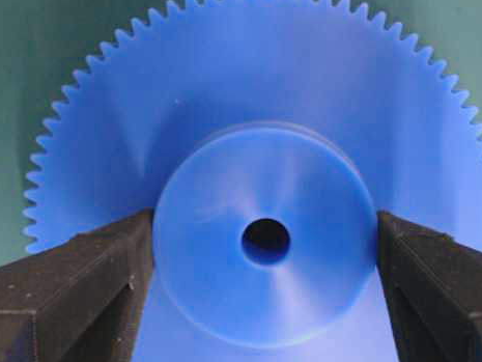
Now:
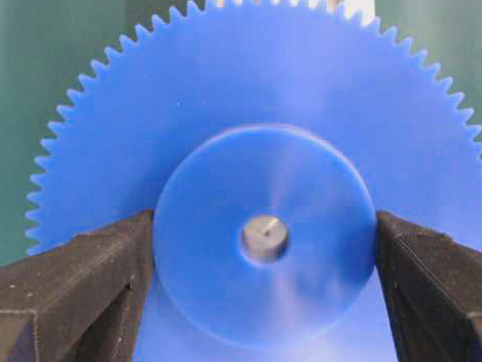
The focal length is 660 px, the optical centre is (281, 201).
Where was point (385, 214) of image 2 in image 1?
moved
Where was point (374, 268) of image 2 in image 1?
moved
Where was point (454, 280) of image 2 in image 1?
on the gripper
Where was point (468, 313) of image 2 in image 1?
on the gripper
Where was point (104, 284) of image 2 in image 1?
on the gripper
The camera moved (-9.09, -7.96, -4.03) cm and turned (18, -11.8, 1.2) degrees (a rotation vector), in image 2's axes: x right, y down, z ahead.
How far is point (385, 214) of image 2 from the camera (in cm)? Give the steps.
Match in image 1: it moved, so can't triangulate
Estimated depth ≈ 16.2 cm
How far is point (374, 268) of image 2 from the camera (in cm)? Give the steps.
Match in image 1: it moved, so can't triangulate
Estimated depth ≈ 15.7 cm
